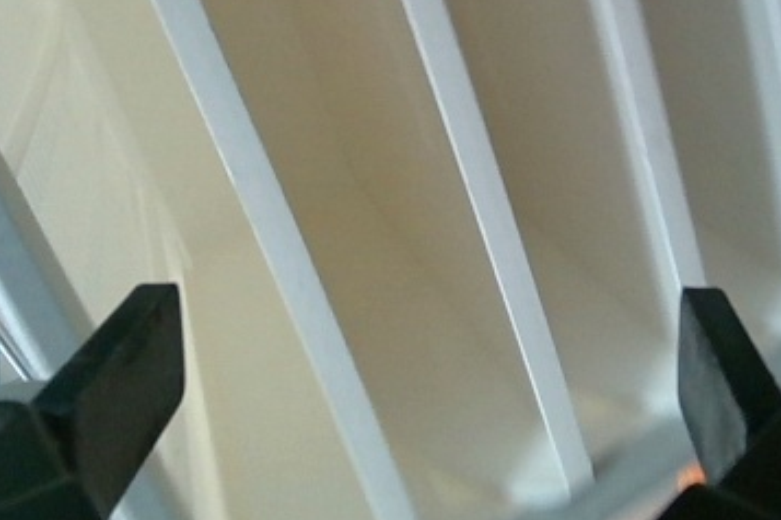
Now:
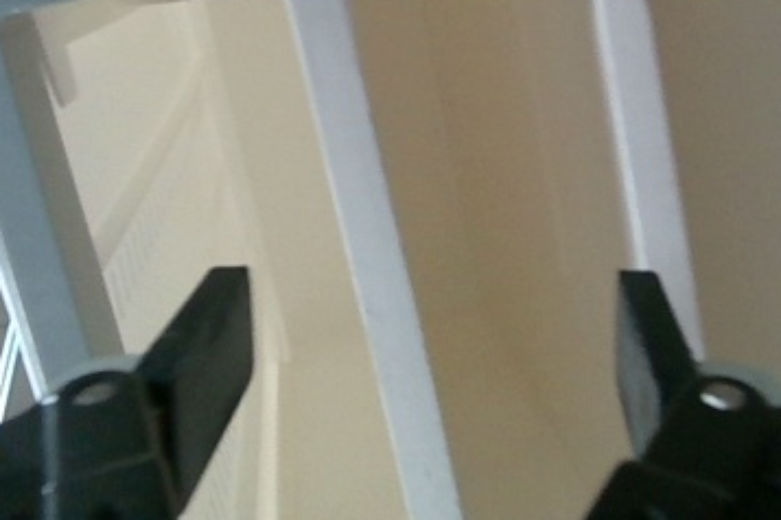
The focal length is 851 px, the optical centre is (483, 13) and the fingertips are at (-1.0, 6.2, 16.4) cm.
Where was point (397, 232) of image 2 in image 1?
[262, 142]
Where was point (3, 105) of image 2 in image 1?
out of view
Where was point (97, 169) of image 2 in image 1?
out of view
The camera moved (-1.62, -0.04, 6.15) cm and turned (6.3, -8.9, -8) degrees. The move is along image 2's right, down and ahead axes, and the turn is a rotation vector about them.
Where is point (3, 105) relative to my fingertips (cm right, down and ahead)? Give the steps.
Match in image 1: out of view, so can't triangulate
Depth ≈ 16.0 cm
Right of the camera = (x - centre x) * depth / focal length = (3 - 483) * 16.0 / 851 = -9.0 cm
Down from the camera = (y - centre y) * depth / focal length = (105 - 13) * 16.0 / 851 = 1.7 cm
Offset = (right, down, depth) - fingertips = (-9.0, 1.7, 16.0) - (-1.0, 6.2, 16.4) = (-8.0, -4.5, -0.4) cm
Is that point where the fingertips would close? no
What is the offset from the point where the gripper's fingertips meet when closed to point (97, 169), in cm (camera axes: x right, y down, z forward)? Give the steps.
Match in image 1: out of view, so can't triangulate
Depth ≈ 20.3 cm
Right of the camera = (x - centre x) * depth / focal length = (97 - 483) * 20.3 / 851 = -9.2 cm
Down from the camera = (y - centre y) * depth / focal length = (169 - 13) * 20.3 / 851 = 3.7 cm
Offset = (right, down, depth) - fingertips = (-9.2, 3.7, 20.3) - (-1.0, 6.2, 16.4) = (-8.2, -2.5, 3.9) cm
Is that point where the fingertips would close? no
